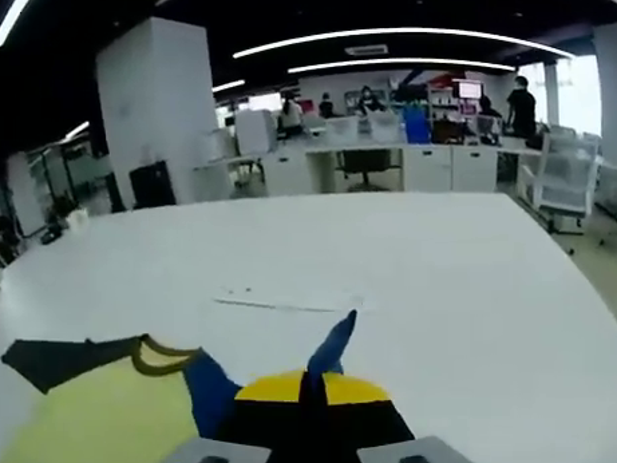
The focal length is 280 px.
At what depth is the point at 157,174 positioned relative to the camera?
2468mm

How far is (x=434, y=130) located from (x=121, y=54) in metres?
3.306

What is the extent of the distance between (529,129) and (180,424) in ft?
16.507

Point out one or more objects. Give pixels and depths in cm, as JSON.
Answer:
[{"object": "tabletop", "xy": [427, 273], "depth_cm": 47.5}]

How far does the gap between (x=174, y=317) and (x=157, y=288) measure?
13.8 centimetres

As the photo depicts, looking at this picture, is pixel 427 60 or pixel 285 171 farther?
pixel 427 60

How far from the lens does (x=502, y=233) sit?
0.564 m

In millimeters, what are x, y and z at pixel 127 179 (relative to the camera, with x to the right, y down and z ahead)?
(-2117, -635, 2807)

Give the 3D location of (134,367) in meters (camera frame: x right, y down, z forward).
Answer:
(-0.266, 0.200, 0.333)

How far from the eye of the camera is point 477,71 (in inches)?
197.00

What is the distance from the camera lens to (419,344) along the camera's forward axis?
0.329 metres

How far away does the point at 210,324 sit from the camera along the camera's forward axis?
1.397 feet

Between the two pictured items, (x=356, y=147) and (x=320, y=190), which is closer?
(x=356, y=147)

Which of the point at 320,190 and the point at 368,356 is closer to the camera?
the point at 368,356

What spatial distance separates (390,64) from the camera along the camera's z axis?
580.1 centimetres

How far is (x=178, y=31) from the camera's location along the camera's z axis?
239.5cm

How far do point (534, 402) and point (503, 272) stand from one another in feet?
0.926

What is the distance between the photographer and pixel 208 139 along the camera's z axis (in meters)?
2.497
